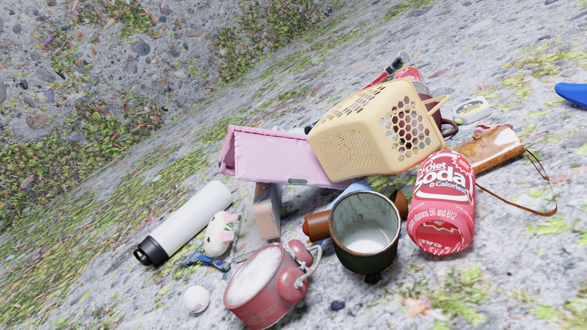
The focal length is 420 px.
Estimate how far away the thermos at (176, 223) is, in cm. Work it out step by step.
Opposite edges: (140, 262), (227, 186)
True size parallel to the image plane: about 25.2 cm
Size in the image = sqrt((227 - 140)^2 + (262 - 186)^2) = 116 px
Depth = focal length * true size / size in the image = 420 * 25.2 / 116 = 91.2 cm
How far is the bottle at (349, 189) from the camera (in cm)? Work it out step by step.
Opposite edges: (370, 186), (317, 242)
True size parallel to the image plane: about 11.8 cm
Size in the image = sqrt((370 - 317)^2 + (242 - 186)^2) = 77 px
Depth = focal length * true size / size in the image = 420 * 11.8 / 77 = 64.4 cm
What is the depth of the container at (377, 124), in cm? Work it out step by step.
Opposite edges: (320, 164), (448, 95)
True size parallel to the image plane: about 23.1 cm
Size in the image = sqrt((448 - 320)^2 + (164 - 95)^2) = 145 px
Depth = focal length * true size / size in the image = 420 * 23.1 / 145 = 66.9 cm
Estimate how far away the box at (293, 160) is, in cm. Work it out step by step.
Opposite edges: (218, 163), (353, 179)
True size parallel to the image plane: about 23.2 cm
Size in the image = sqrt((353 - 218)^2 + (179 - 163)^2) = 136 px
Depth = focal length * true size / size in the image = 420 * 23.2 / 136 = 71.6 cm
